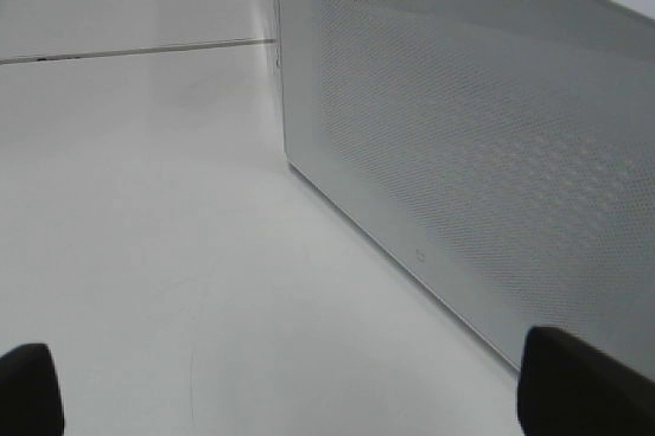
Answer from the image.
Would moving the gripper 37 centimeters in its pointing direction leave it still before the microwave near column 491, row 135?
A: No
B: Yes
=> A
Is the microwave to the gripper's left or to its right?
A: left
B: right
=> B
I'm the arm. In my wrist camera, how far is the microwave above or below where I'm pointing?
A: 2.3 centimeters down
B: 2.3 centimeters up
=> B
